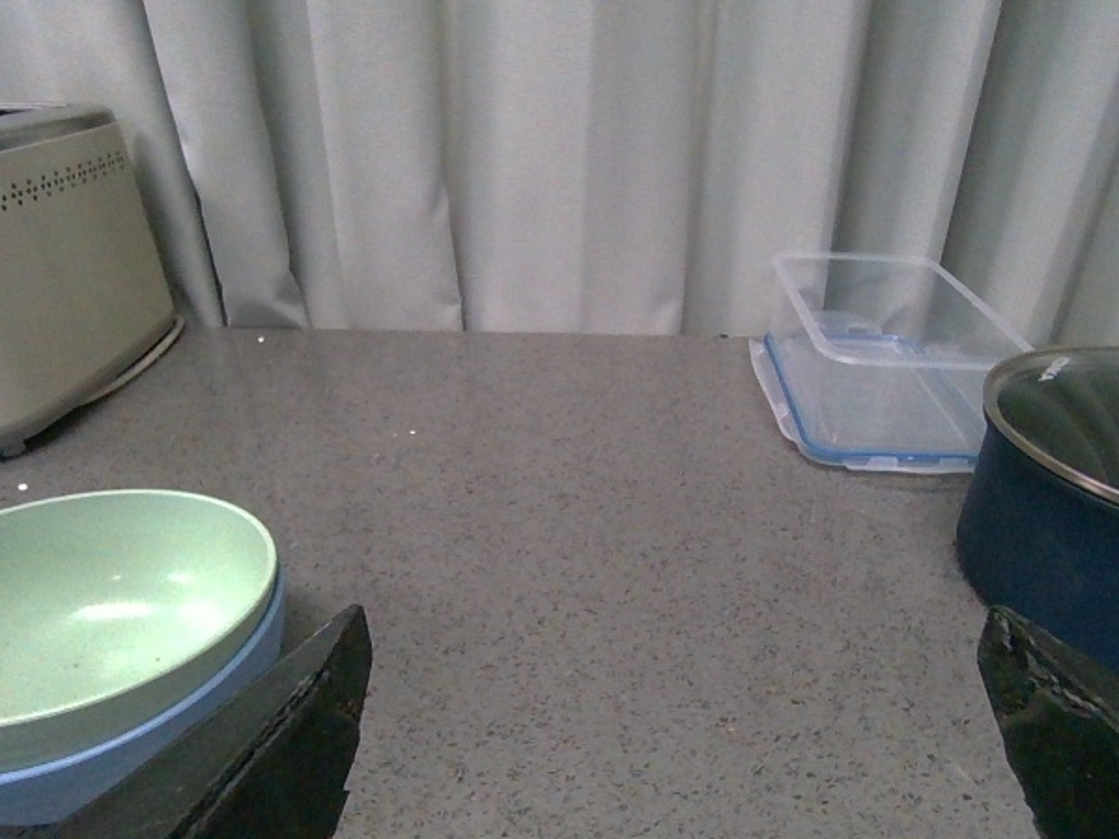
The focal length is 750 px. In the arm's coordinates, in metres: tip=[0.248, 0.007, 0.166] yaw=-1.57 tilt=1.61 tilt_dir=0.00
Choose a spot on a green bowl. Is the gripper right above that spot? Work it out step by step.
Green bowl: pixel (118, 602)
Going straight down, the gripper lands: below the picture
Gap right in the picture ≈ -0.223 m
Gap up in the picture ≈ 0.180 m
Picture right, in the arm's axes = (cos(yaw), sin(yaw)) = (cos(-1.57), sin(-1.57)) = (0.001, -1.000)
Picture up, in the arm's axes = (-sin(yaw), cos(yaw)) = (1.000, 0.001)
Move = gap right × picture right + gap up × picture up = -0.223 × (0.001, -1.000) + 0.180 × (1.000, 0.001) = (0.180, 0.223) m
Goal = tip + move = (0.248, 0.007) + (0.180, 0.223) = (0.428, 0.230) m
Distance to move = √(0.180² + 0.223²) = 0.287 m
Lined up (within 0.02 m)? 0.287 ≥ 0.02, so no
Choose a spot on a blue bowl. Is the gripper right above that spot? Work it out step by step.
Blue bowl: pixel (131, 750)
Going straight down, the gripper lands: below the picture
Gap right in the picture ≈ -0.154 m
Gap up in the picture ≈ 0.081 m
Picture right, in the arm's axes = (cos(yaw), sin(yaw)) = (cos(-1.57), sin(-1.57)) = (0.001, -1.000)
Picture up, in the arm's axes = (-sin(yaw), cos(yaw)) = (1.000, 0.001)
Move = gap right × picture right + gap up × picture up = -0.154 × (0.001, -1.000) + 0.081 × (1.000, 0.001) = (0.081, 0.154) m
Goal = tip + move = (0.248, 0.007) + (0.081, 0.154) = (0.329, 0.161) m
Distance to move = √(0.081² + 0.154²) = 0.174 m
Lined up (within 0.02 m)? 0.174 ≥ 0.02, so no
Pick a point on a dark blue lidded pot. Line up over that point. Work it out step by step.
Dark blue lidded pot: pixel (1093, 514)
Going straight down, the gripper lands: below the picture
Gap right in the picture ≈ 0.189 m
Gap up in the picture ≈ 0.173 m
Picture right, in the arm's axes = (cos(yaw), sin(yaw)) = (cos(-1.57), sin(-1.57)) = (0.001, -1.000)
Picture up, in the arm's axes = (-sin(yaw), cos(yaw)) = (1.000, 0.001)
Move = gap right × picture right + gap up × picture up = 0.189 × (0.001, -1.000) + 0.173 × (1.000, 0.001) = (0.173, -0.189) m
Goal = tip + move = (0.248, 0.007) + (0.173, -0.189) = (0.421, -0.182) m
Distance to move = √(0.173² + (-0.189)²) = 0.256 m
Lined up before the move (within 0.02 m)? 0.256 ≥ 0.02, so no
